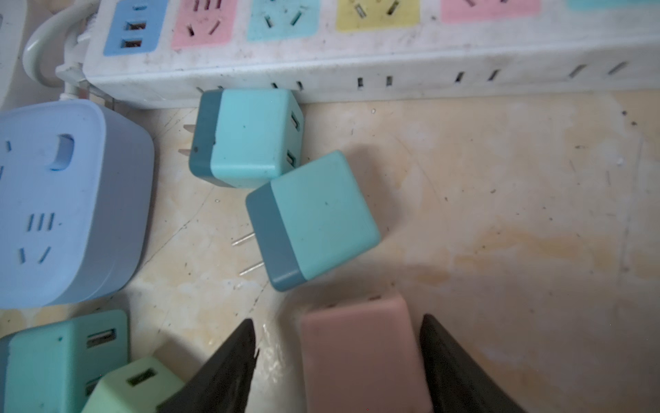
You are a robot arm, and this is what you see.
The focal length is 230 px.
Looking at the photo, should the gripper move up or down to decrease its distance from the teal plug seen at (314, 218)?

Up

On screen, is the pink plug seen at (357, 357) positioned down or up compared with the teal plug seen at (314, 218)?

Down

